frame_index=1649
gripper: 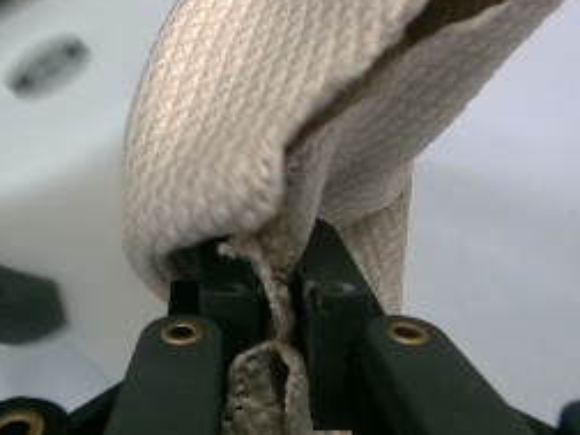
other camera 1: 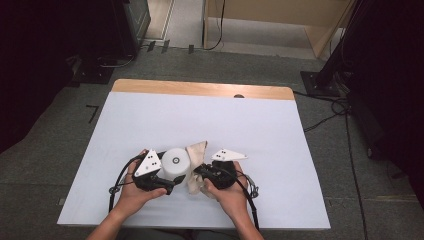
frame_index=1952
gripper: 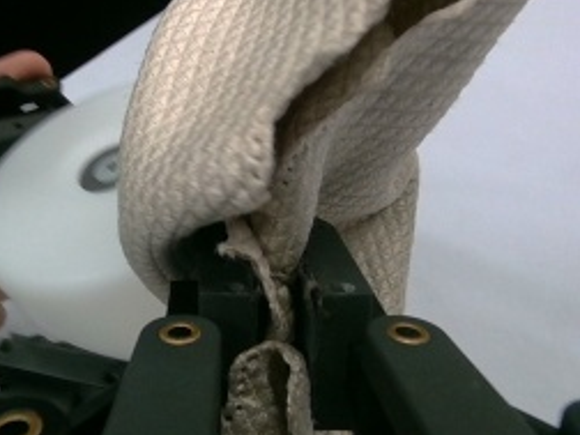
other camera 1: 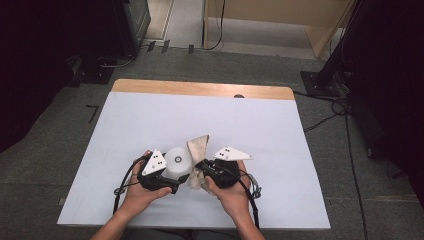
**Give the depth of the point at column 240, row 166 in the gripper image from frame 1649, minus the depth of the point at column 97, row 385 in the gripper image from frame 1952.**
-40 mm

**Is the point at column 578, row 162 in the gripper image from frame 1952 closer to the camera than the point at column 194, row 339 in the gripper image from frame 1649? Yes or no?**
No

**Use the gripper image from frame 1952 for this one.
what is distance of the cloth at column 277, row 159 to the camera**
78 mm

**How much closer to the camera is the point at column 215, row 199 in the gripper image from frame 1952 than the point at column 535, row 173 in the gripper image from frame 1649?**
135 mm

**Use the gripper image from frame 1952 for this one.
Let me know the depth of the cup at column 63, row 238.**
117 mm

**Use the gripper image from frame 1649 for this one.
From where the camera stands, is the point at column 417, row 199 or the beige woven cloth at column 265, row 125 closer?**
The beige woven cloth at column 265, row 125

